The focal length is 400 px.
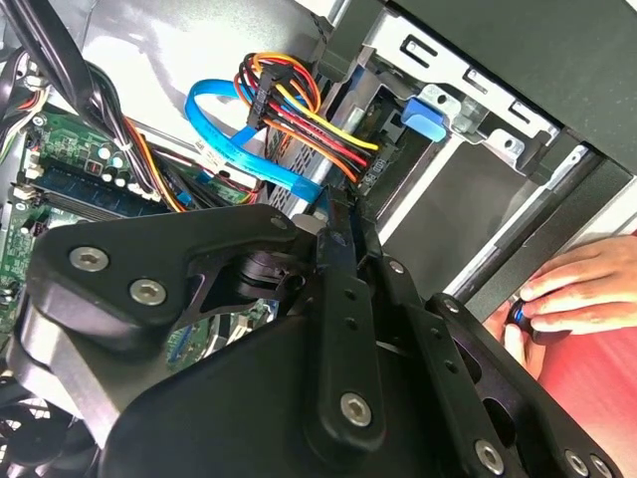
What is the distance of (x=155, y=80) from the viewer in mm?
273

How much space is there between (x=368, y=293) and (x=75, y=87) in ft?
0.505

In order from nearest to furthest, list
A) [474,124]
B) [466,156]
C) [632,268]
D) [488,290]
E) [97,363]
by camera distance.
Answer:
[97,363], [474,124], [488,290], [466,156], [632,268]

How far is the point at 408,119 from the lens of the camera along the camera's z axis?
14.0cm

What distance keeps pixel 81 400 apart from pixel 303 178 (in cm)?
11.0

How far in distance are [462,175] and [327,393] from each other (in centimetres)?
19.2

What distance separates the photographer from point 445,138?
0.157m

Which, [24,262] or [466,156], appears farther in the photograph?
[24,262]

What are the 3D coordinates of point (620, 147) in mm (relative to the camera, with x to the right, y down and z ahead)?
(114, -33, 146)

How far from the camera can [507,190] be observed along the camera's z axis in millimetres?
180

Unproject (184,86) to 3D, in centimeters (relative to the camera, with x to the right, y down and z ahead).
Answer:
(-9.4, -10.6, 27.8)

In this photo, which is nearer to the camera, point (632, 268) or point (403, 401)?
point (403, 401)

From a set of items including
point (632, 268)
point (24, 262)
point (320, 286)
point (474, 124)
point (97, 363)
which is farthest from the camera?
point (632, 268)

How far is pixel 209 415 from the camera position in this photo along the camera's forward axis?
0.061m

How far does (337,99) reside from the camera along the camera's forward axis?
185mm

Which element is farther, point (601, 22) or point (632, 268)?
point (632, 268)

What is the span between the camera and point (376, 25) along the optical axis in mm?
118

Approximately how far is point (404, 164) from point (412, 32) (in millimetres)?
55

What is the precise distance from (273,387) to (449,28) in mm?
110

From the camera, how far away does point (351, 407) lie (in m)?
0.066

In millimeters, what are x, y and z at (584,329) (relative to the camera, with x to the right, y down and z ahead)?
(267, 93, 389)

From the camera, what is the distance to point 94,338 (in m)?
0.069

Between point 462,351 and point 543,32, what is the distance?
100 mm
